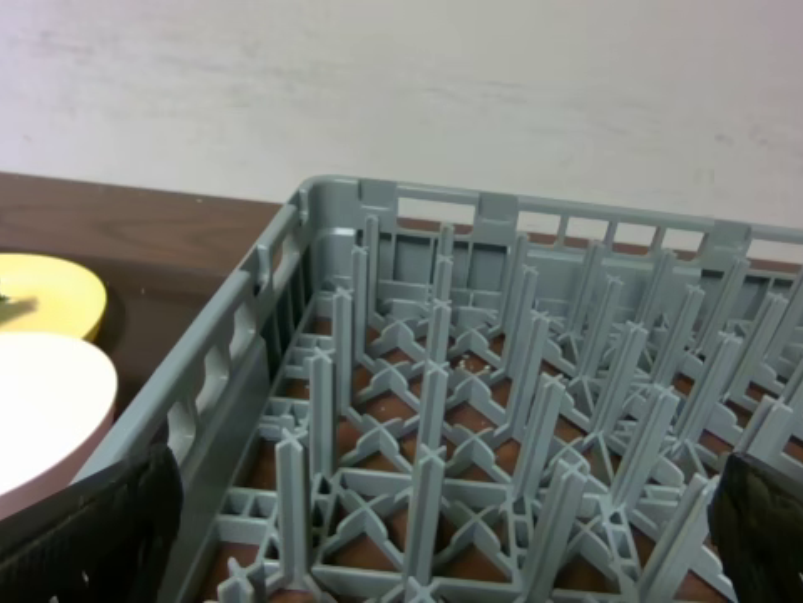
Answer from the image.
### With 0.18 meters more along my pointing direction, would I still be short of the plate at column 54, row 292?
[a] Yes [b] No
[a] Yes

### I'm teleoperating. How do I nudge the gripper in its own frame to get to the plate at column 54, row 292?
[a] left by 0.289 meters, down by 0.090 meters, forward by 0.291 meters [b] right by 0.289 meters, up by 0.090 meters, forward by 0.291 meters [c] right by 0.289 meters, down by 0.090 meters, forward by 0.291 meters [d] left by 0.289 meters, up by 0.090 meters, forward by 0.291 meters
[a] left by 0.289 meters, down by 0.090 meters, forward by 0.291 meters

